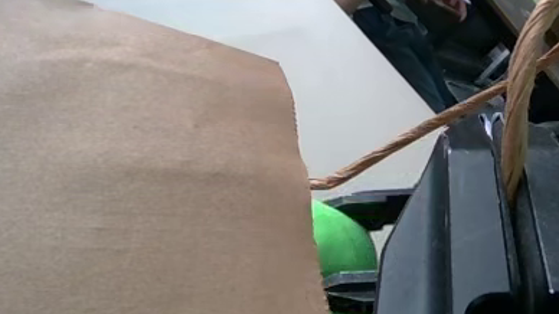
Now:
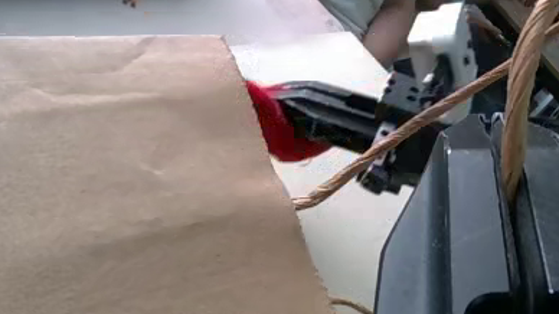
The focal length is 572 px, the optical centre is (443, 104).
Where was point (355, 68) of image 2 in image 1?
[320, 14]
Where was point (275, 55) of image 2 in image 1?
out of view
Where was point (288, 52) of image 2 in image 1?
out of view
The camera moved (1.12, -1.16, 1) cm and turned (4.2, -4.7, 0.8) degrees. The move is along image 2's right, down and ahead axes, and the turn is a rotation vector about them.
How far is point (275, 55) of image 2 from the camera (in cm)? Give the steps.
Match in image 1: out of view, so can't triangulate
Depth ≈ 50.9 cm
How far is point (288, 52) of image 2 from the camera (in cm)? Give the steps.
Match in image 1: out of view, so can't triangulate
Depth ≈ 53.3 cm
